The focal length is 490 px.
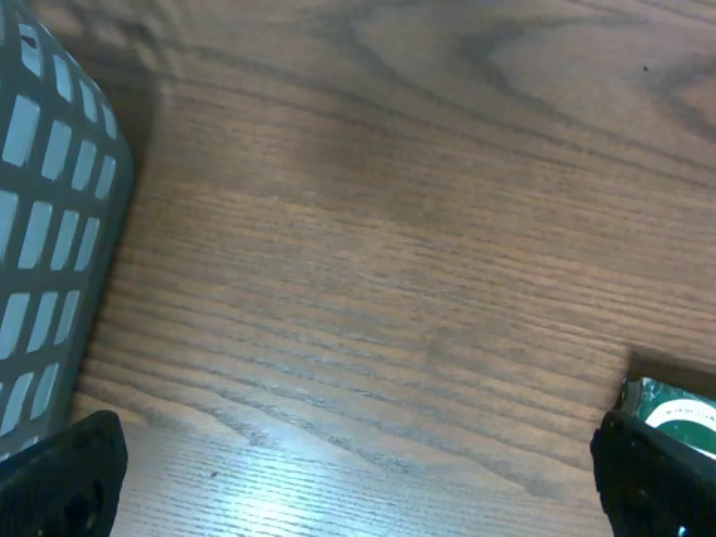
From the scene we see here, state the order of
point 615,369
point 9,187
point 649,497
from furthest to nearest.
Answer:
point 615,369 → point 9,187 → point 649,497

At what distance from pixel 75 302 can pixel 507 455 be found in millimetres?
246

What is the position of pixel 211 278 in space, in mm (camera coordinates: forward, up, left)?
(284, -6, 87)

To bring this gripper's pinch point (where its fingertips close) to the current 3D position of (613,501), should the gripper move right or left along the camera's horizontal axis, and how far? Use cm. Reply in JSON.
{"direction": "right", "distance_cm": 4.6}

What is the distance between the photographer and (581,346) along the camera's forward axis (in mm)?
279

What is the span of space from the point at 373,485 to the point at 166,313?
0.511ft

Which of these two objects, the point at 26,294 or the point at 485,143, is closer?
the point at 26,294

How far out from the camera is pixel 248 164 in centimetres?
28.8

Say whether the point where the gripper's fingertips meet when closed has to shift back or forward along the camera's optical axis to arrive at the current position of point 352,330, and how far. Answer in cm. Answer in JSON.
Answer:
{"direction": "forward", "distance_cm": 18.6}

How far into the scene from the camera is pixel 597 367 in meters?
0.278

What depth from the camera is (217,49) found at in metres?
0.293

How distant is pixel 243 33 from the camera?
11.55 inches

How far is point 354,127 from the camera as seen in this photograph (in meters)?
0.289

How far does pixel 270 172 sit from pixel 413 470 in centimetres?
19.2

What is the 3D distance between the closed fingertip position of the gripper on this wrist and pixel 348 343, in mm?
186

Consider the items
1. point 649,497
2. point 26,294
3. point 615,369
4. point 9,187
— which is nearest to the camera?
point 649,497

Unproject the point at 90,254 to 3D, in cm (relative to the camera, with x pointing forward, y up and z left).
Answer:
(23.9, 0.7, 13.3)

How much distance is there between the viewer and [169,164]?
288mm

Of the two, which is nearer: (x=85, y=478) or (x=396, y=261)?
(x=85, y=478)

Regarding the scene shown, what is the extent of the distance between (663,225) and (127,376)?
32.5 cm

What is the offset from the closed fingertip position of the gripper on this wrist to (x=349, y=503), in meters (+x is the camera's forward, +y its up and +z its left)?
(0.180, -0.100, 0.003)

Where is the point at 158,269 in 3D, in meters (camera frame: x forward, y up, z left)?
(0.285, 0.000, 0.118)

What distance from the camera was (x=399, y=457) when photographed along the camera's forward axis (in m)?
0.276

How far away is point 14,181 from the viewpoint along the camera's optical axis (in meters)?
0.167

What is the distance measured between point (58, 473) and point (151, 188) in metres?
0.238

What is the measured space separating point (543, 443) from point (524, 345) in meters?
0.057
